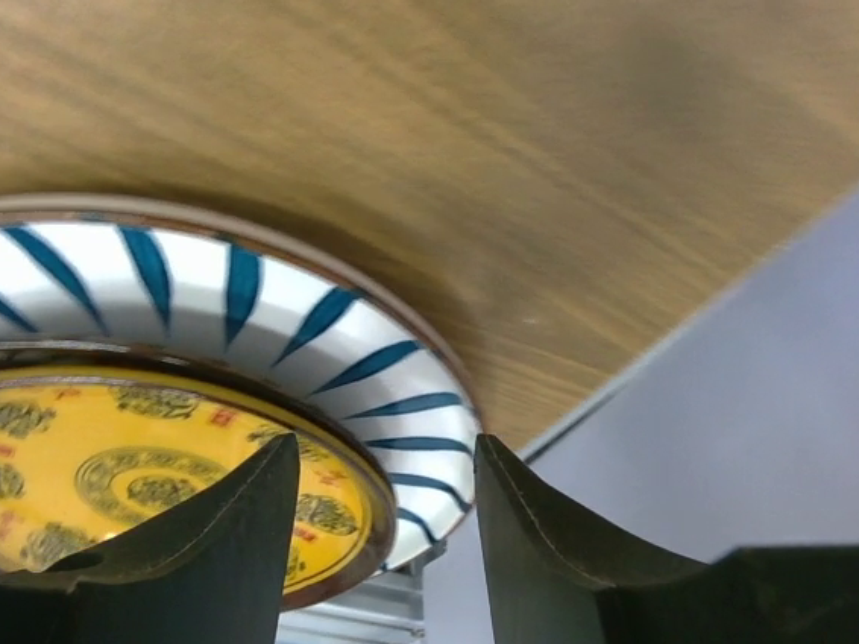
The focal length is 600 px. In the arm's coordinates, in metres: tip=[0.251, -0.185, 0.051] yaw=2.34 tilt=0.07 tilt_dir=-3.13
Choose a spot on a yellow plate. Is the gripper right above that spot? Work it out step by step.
Yellow plate: pixel (46, 462)
Going straight down, the gripper lands at: (382, 361)
Gap right in the picture: about -0.105 m
Gap up in the picture: about -0.031 m
Picture right, in the arm's axes = (cos(yaw), sin(yaw)) = (cos(2.34), sin(2.34)) = (-0.696, 0.718)
Picture up, in the arm's axes = (-sin(yaw), cos(yaw)) = (-0.718, -0.696)
Move = gap right * picture right + gap up * picture up = -0.105 * (-0.696, 0.718) + (-0.031) * (-0.718, -0.696) = (0.095, -0.054) m
Target = tip + move = (0.251, -0.185) + (0.095, -0.054) = (0.346, -0.239) m
Length of the move = sqrt(0.095^2 + (-0.054)^2) = 0.109 m
Lined up (within 0.02 m)? 0.109 >= 0.02, so no
